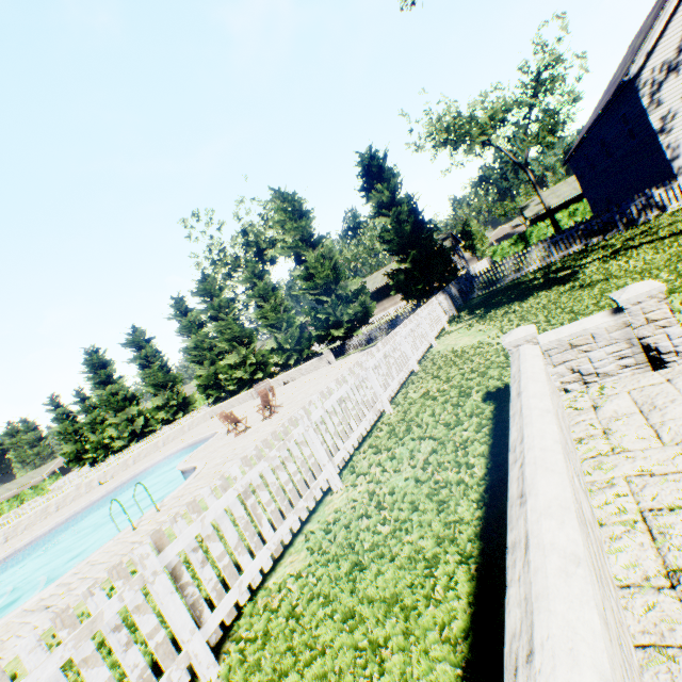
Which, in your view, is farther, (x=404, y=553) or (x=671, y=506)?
(x=404, y=553)

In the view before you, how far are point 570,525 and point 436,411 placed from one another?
459cm

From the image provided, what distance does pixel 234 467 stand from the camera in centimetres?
414

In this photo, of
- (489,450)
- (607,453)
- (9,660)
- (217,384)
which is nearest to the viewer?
(607,453)

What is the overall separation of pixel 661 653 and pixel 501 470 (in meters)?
2.13

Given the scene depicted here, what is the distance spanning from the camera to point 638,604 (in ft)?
6.55

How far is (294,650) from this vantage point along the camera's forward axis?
2.88 m

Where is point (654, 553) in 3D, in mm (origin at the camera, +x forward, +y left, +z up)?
(2211, -2035, -1378)

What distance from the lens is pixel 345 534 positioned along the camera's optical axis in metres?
4.07

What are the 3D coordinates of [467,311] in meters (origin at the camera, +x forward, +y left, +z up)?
(15.47, -5.73, 1.33)

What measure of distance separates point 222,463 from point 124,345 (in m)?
30.3

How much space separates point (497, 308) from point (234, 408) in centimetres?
2273

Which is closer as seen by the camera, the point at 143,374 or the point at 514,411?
the point at 514,411

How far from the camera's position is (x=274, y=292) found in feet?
92.9

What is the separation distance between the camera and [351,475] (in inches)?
215

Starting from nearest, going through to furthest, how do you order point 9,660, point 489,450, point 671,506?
point 671,506 → point 489,450 → point 9,660

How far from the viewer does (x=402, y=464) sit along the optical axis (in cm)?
504

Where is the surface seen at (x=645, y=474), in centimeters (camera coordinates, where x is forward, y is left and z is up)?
(281, -251, -110)

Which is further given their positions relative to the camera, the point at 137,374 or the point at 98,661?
the point at 137,374

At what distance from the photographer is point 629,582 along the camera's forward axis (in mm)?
2129

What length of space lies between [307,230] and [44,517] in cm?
2484

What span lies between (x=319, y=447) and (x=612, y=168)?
27.3 metres

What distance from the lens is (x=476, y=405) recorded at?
18.4ft
